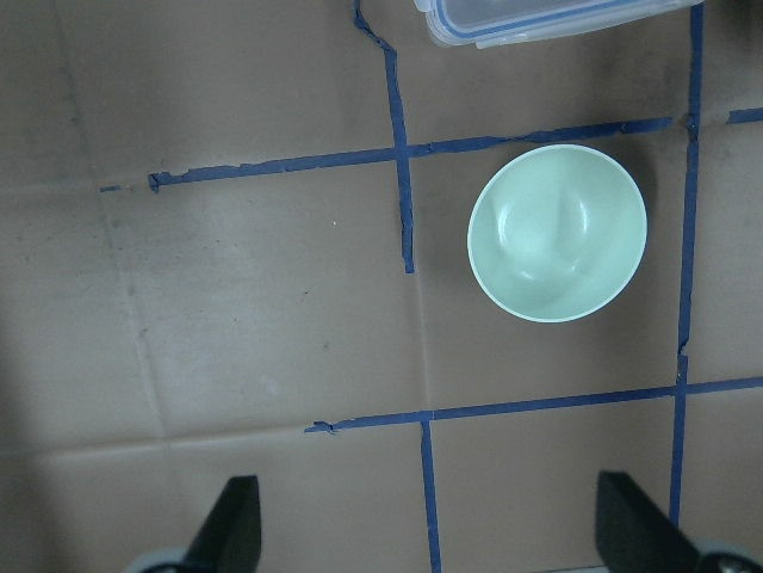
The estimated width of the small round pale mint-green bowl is 5.3 in.
